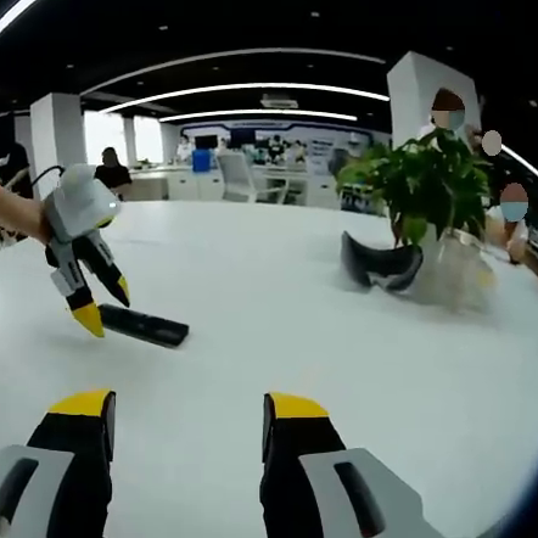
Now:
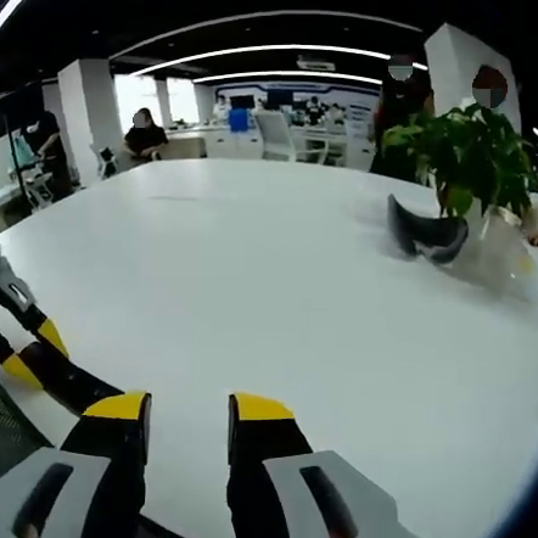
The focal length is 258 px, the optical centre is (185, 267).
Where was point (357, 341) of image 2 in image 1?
[313, 371]
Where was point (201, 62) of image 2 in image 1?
[168, 101]
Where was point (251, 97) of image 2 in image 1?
[214, 137]
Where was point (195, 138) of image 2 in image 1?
[158, 178]
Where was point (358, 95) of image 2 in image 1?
[319, 131]
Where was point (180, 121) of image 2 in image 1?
[145, 160]
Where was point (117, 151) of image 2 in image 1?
hidden
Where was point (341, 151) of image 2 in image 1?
[301, 188]
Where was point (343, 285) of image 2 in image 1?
[299, 320]
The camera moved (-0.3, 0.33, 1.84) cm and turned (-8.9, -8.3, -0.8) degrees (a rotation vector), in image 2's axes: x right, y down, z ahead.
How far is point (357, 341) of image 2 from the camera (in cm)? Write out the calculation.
Match in image 1: (313, 371)
Lens distortion: too large to triangulate
Depth ≈ 21.5 cm
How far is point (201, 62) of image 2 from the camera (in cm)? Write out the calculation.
Match in image 1: (168, 101)
Lens distortion: too large to triangulate
Depth ≈ 394.8 cm
